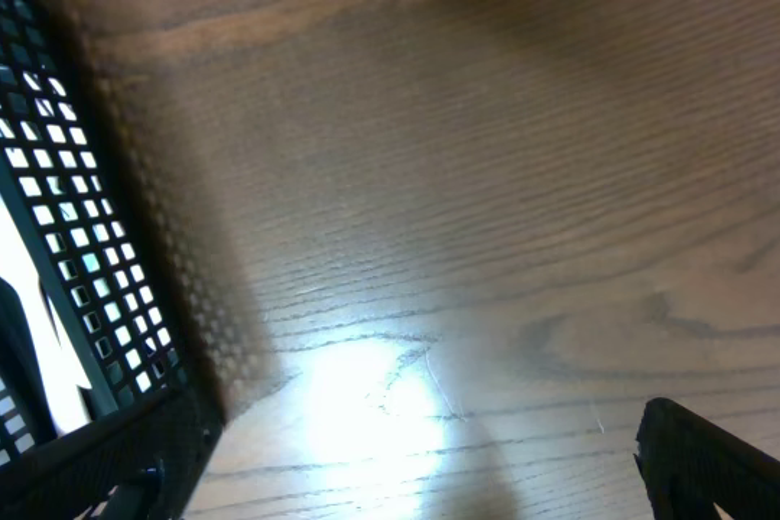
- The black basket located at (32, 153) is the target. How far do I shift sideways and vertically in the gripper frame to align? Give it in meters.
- In the gripper's frame, pointing the fingers straight at the black basket located at (32, 153) calls for a shift of 0.162 m to the left and 0.030 m up.
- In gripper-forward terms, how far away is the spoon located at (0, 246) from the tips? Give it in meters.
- The along-axis distance from the fingertips to the spoon located at (0, 246) works out to 0.163 m.
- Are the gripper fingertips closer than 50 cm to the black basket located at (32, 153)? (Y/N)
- Y
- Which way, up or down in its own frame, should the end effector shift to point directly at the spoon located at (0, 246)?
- In the tool frame, pointing straight at the spoon located at (0, 246) requires the gripper to move down.
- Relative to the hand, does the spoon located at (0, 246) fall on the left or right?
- To bring the tool in line with the spoon located at (0, 246), nudge it left.
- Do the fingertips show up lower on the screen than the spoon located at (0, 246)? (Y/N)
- Y.
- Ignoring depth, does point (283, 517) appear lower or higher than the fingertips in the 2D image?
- Point (283, 517) is lower in the 2D image.
